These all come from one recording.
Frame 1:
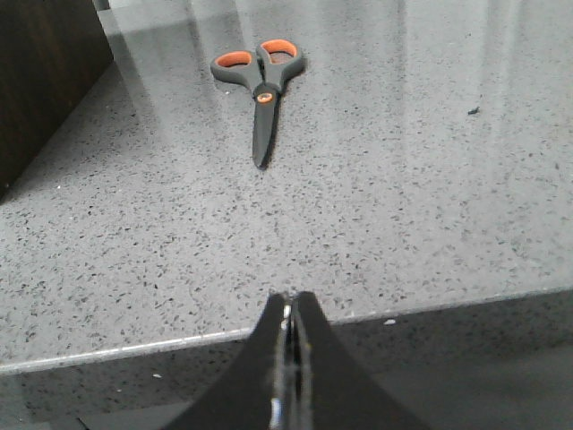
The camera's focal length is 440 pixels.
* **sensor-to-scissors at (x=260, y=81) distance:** 33.8 centimeters
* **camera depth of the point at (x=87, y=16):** 41.8 centimeters
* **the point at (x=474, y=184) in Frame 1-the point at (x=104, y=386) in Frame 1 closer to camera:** the point at (x=104, y=386) in Frame 1
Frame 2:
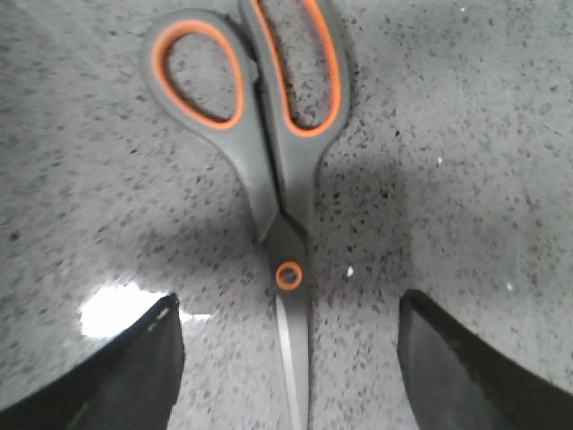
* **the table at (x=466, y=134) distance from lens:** 19.3 centimeters
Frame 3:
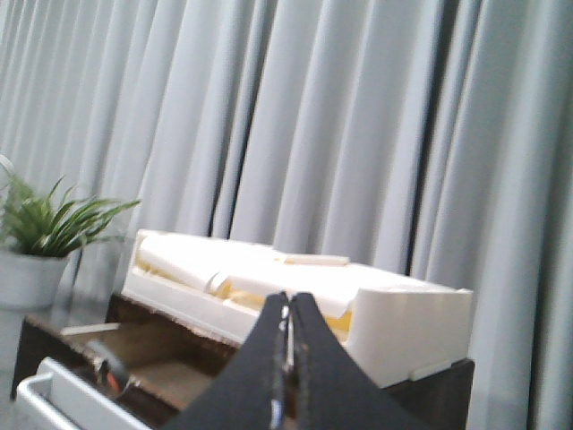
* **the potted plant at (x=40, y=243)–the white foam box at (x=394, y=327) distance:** 105.3 centimeters
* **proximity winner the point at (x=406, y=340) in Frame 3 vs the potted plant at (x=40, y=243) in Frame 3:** the point at (x=406, y=340) in Frame 3
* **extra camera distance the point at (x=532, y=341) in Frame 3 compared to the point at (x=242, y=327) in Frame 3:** 33.5 centimeters
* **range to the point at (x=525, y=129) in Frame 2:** 19.6 centimeters
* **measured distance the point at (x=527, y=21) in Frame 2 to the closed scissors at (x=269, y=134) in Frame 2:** 12.6 centimeters
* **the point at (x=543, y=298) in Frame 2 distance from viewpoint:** 19.8 centimeters
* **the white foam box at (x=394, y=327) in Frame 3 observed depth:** 33.9 centimeters
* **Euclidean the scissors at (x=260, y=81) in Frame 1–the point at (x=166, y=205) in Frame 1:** 14.2 centimeters
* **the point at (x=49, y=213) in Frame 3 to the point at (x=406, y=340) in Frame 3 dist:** 107.1 centimeters
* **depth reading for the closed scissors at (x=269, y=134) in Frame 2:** 17.6 centimeters
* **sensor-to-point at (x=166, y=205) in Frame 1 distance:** 24.3 centimeters
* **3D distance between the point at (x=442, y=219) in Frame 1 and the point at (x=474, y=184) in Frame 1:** 3.1 centimeters
